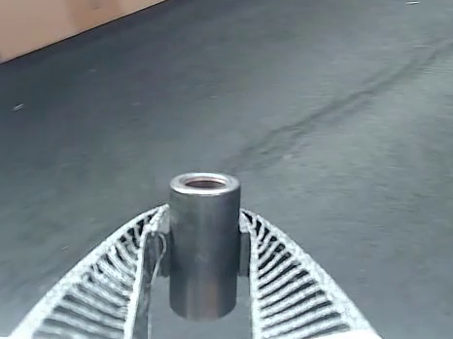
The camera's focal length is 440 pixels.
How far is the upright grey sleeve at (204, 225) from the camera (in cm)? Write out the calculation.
Physical size ≈ 3.9 cm
Endpoints: (204, 173), (204, 320)
Apparent size = 320 - 173 = 147 px
Depth = focal length × physical size / apparent size = 440 × 3.9 / 147 = 11.7 cm
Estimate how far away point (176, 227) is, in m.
0.118
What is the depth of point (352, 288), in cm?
19.7
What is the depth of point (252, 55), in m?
0.311
